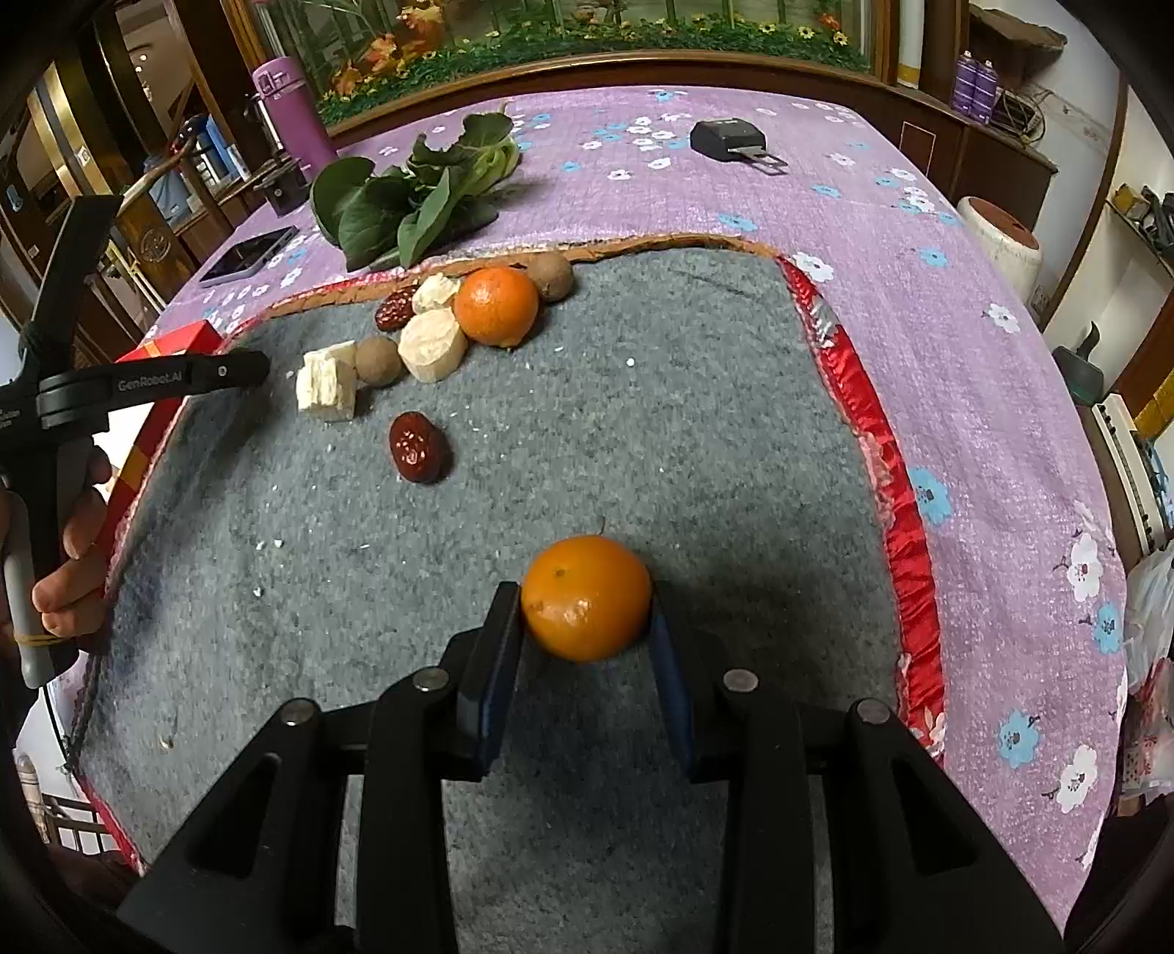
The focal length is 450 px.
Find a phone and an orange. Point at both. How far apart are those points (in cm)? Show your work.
Phone: pixel (246, 256), depth: about 34.3 cm
Orange: pixel (585, 591), depth: about 10.2 cm
Gap across the image: about 45.6 cm
Depth gap = 34.3 - 10.2 = 24.1 cm
Distance = sqrt(gap across the image^2 + depth gap^2) = sqrt(45.6^2 + 24.1^2) = 51.6 cm
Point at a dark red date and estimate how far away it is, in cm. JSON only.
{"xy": [417, 445], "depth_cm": 14.8}
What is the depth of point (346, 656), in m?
0.130
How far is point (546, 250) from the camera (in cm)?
21.0
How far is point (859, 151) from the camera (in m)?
0.267
